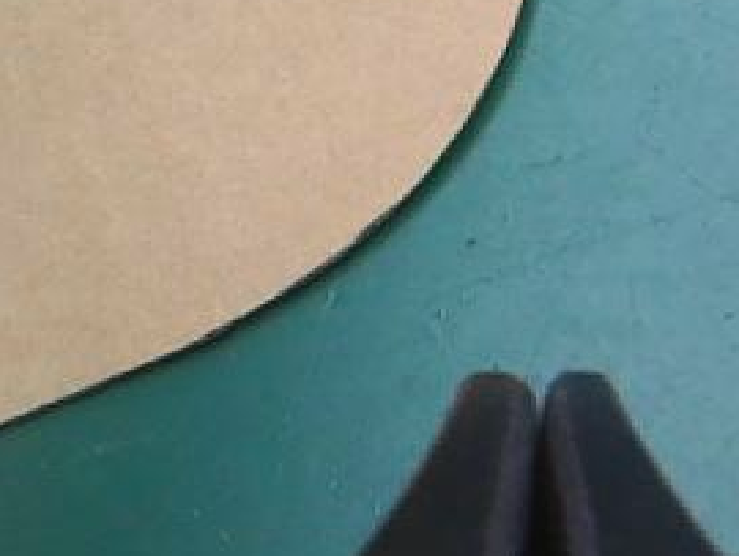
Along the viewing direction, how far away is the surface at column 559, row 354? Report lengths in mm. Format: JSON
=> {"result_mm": 251}
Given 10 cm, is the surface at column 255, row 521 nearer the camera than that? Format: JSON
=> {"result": false}
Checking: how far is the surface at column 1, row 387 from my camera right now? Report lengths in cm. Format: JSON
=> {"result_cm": 26.9}
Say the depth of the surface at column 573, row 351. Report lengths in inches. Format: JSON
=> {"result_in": 9.9}
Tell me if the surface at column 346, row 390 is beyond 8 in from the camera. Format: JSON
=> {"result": true}
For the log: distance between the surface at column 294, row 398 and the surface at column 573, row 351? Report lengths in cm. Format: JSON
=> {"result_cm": 5.2}
